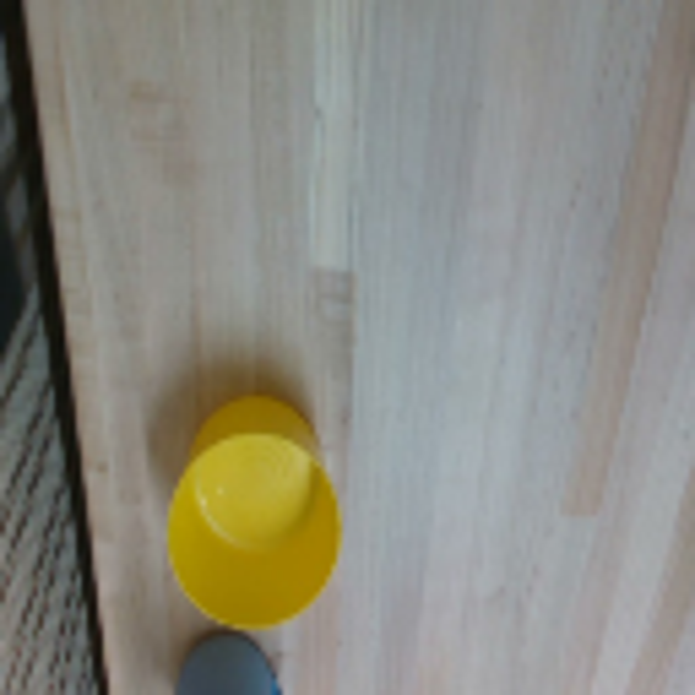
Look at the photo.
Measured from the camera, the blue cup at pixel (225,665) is 51.6 centimeters away.
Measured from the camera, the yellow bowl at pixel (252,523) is 48.2 centimeters away.
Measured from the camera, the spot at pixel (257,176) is 38.3 centimeters away.
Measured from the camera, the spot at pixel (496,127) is 38.1 centimeters away.
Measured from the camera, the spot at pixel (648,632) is 58.3 centimeters away.
